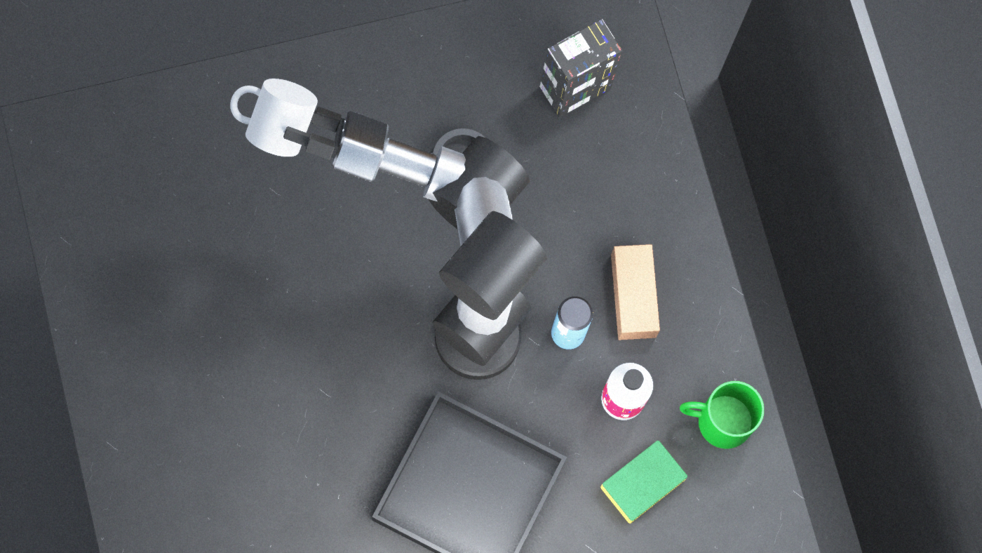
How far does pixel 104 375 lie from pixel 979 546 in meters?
1.376

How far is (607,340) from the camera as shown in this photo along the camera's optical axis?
3.474 m

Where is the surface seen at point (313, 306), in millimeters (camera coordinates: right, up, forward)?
(-276, -46, 3464)

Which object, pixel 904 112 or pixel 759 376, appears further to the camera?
pixel 904 112

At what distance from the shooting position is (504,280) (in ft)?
9.818

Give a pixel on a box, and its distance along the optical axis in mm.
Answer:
(580,67), 3400 mm

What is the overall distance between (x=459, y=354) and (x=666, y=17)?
4.126ft

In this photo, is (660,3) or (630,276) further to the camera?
(660,3)

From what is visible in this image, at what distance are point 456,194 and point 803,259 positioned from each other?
1.134 metres

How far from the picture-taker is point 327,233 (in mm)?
3495

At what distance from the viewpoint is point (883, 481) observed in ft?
12.830

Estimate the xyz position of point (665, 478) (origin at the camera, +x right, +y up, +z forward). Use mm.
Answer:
(265, -308, 3392)

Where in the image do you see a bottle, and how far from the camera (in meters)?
[627, 391], 3.326 meters

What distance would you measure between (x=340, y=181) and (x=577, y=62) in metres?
0.426

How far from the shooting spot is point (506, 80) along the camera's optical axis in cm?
357.5

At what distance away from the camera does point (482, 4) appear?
3606mm

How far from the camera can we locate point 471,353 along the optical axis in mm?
3307

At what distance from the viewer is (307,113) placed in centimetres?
312.9

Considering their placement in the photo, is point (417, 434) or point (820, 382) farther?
point (820, 382)
